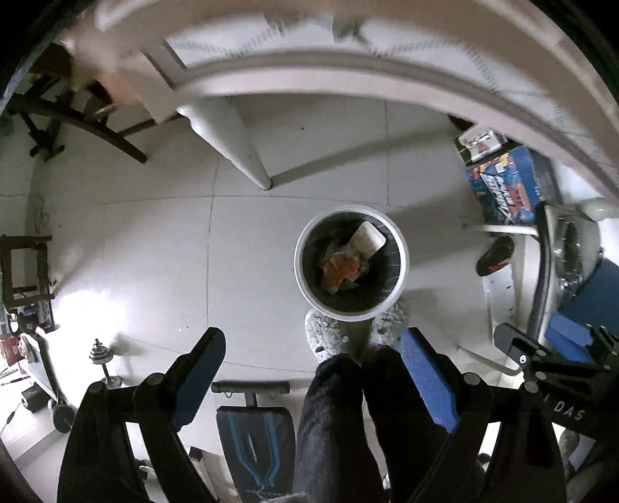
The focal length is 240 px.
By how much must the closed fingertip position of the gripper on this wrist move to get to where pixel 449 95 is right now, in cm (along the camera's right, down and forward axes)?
(11.4, -17.3, 0.6)

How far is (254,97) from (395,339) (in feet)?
3.325

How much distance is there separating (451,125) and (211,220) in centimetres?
102.0

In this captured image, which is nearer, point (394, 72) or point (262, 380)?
point (394, 72)

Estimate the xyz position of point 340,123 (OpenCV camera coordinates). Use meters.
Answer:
(0.102, -0.501, 0.748)

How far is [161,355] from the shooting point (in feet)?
2.618

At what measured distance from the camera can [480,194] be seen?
72.6 cm

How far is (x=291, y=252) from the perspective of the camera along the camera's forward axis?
774 mm

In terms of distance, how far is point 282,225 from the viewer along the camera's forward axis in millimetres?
770

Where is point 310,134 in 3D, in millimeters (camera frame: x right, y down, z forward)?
(-8, -451, 752)

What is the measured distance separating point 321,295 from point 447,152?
743 millimetres

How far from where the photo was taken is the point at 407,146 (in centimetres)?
75.2

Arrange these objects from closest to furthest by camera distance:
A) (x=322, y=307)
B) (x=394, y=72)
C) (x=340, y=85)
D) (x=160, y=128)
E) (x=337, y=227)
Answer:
(x=394, y=72) → (x=340, y=85) → (x=322, y=307) → (x=337, y=227) → (x=160, y=128)

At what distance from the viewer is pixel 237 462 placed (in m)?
0.655

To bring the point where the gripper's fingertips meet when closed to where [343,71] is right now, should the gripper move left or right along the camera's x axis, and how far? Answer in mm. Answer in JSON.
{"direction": "right", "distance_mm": 24}

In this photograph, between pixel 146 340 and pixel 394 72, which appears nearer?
pixel 394 72

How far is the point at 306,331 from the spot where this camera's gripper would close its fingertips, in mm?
643

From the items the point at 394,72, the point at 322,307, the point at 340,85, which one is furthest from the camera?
the point at 322,307

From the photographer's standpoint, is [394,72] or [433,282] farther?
[433,282]

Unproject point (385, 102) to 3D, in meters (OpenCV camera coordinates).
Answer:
(0.283, -0.624, 0.742)

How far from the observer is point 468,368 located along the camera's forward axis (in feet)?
2.620

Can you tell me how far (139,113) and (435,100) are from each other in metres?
1.257

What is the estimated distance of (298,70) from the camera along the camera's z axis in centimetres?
13.9

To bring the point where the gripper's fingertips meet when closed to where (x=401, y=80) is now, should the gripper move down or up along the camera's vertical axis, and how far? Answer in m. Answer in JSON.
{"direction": "up", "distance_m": 0.177}

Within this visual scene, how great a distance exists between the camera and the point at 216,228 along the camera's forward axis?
0.772 meters

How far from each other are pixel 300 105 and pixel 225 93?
71.5cm

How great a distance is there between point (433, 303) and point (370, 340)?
11.06 inches
